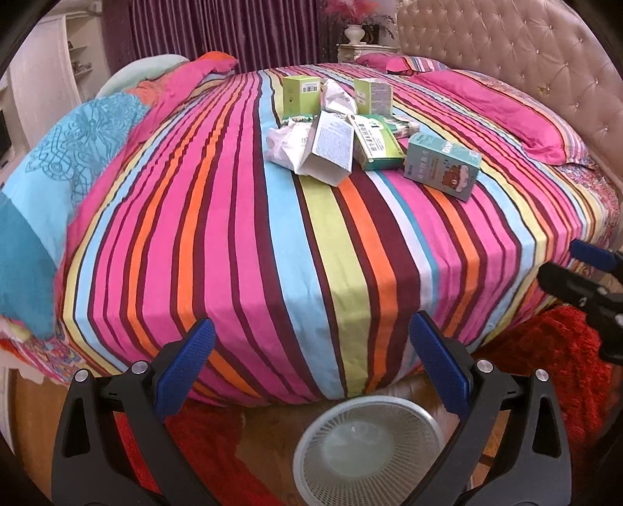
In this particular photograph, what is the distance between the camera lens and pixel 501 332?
0.319m

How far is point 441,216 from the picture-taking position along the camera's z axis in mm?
216

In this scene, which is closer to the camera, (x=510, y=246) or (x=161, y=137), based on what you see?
(x=510, y=246)

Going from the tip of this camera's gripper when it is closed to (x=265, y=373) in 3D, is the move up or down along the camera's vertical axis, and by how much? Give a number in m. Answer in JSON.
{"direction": "down", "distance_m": 0.096}

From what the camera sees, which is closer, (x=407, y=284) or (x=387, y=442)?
(x=407, y=284)

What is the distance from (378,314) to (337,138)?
185 mm

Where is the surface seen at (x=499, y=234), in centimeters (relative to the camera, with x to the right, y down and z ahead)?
(21.1, -2.2, 20.7)

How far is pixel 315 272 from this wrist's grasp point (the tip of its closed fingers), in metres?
0.066

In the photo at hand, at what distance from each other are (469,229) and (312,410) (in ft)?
1.790

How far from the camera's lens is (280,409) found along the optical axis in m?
0.521

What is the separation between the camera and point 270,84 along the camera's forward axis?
68.7 centimetres

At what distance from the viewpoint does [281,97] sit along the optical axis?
20.46 inches

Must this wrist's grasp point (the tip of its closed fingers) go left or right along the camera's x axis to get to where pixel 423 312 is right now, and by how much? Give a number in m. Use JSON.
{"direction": "right", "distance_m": 0.053}

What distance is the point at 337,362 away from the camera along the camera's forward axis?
9.50 inches

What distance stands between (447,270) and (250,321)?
17.7cm

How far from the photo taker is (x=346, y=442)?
1.386 ft

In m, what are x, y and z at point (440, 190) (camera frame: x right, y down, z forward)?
(0.147, -0.072, 0.238)

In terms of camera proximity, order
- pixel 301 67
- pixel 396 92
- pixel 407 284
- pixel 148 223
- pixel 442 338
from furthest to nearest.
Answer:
pixel 301 67 > pixel 396 92 > pixel 148 223 > pixel 407 284 > pixel 442 338

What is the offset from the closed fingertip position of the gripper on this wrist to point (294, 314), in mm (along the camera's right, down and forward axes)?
(-13, 14, 59)

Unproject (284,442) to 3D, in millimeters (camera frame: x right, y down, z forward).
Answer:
(-69, 473, 461)

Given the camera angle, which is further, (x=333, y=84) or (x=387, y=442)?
(x=387, y=442)

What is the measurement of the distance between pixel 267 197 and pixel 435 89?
832mm

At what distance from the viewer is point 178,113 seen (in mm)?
580

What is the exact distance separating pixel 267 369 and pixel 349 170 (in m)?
0.223

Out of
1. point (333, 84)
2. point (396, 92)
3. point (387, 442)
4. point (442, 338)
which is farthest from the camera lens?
point (396, 92)

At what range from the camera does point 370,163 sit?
257 millimetres

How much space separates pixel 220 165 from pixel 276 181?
0.347ft
